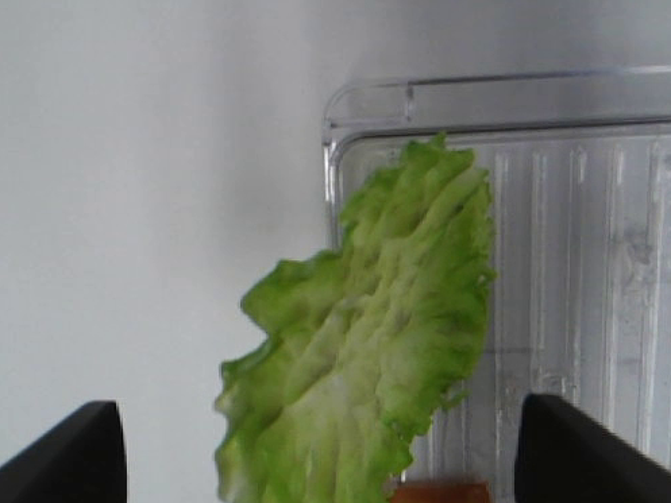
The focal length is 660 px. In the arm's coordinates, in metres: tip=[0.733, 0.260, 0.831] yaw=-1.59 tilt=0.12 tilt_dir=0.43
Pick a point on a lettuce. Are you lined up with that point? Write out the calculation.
Lettuce: pixel (373, 325)
Where the gripper would land: (322, 387)
Offset right in the picture ≈ 0.012 m
Offset up in the picture ≈ 0.006 m
Picture right, in the arm's axes = (cos(yaw), sin(yaw)) = (cos(-1.59), sin(-1.59)) = (-0.019, -1.000)
Picture up, in the arm's axes = (-sin(yaw), cos(yaw)) = (1.000, -0.019)
Move = offset right × picture right + offset up × picture up = 0.012 × (-0.019, -1.000) + 0.006 × (1.000, -0.019) = (0.006, -0.012) m
Target = tip + move = (0.733, 0.260) + (0.006, -0.012) = (0.739, 0.248) m
Length of the move = √(0.006² + (-0.012)²) = 0.013 m
Lined up (within 0.02 m)? 0.013 < 0.02, so yes
